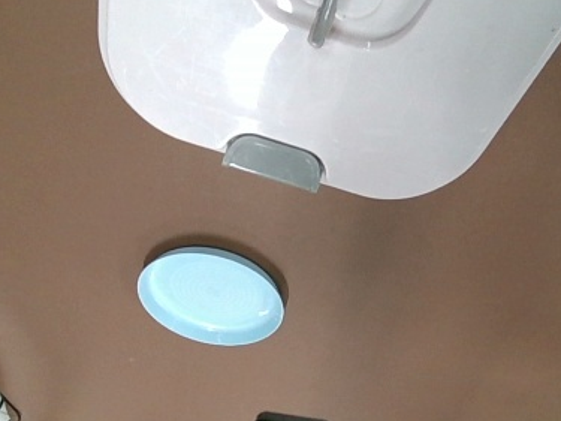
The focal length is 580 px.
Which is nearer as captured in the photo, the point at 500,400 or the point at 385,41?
the point at 385,41

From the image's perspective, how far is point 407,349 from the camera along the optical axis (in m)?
0.773

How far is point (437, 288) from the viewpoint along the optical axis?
678 mm

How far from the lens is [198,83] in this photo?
1.140ft

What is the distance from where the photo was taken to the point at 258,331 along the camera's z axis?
0.773 metres

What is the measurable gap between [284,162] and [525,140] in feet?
0.880

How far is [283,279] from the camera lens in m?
0.705

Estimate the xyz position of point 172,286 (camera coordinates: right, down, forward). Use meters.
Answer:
(-0.138, 0.099, 0.739)

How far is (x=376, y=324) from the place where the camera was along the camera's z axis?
74.4 centimetres

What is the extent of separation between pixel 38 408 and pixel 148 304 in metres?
0.482

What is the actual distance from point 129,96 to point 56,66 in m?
0.219

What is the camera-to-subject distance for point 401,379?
83.0cm

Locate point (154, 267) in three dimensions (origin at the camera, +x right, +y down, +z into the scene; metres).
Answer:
(-0.153, 0.070, 0.708)

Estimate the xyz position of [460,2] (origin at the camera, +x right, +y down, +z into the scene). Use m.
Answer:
(0.091, -0.105, 0.301)

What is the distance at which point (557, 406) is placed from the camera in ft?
2.718

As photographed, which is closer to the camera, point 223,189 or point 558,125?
point 558,125

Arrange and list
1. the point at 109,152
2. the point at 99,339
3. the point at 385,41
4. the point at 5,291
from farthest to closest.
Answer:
the point at 99,339, the point at 5,291, the point at 109,152, the point at 385,41

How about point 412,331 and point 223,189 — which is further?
point 412,331

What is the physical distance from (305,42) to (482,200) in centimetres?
32.7

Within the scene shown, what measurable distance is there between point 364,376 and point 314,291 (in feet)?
0.677

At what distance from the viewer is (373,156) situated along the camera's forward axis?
1.194 ft

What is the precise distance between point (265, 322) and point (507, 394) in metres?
0.377

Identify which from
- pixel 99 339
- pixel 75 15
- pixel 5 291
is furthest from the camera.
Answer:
pixel 99 339
